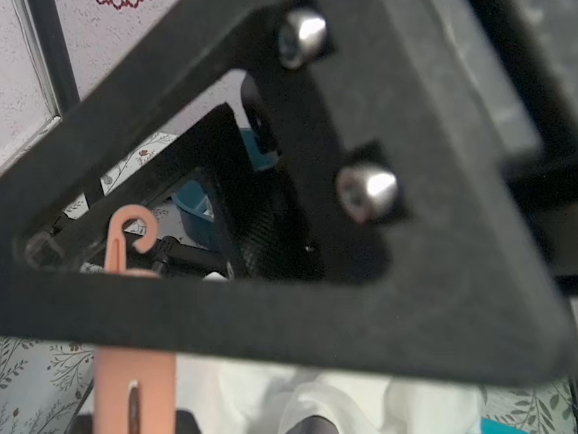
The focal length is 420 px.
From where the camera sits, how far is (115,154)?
5.9cm

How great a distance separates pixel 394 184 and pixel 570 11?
2.6 centimetres

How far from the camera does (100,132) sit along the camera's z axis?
0.06 m

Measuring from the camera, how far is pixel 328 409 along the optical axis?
10.09 inches

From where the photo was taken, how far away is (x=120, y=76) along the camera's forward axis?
57 millimetres

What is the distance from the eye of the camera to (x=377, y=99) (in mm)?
59

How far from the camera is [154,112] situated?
2.30 inches

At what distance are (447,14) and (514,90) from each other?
0.038 feet

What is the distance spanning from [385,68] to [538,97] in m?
0.02

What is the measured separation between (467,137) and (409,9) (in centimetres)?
1.6

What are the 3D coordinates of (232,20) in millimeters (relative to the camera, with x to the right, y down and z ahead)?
(-8, -25, 58)

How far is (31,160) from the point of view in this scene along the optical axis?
0.185ft

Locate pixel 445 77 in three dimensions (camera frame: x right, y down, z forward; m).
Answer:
(0.017, -0.016, 0.058)

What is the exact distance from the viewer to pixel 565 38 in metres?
0.06

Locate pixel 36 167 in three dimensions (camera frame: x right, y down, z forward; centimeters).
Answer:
(-3.8, -0.7, 5.7)

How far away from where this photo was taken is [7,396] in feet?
1.16
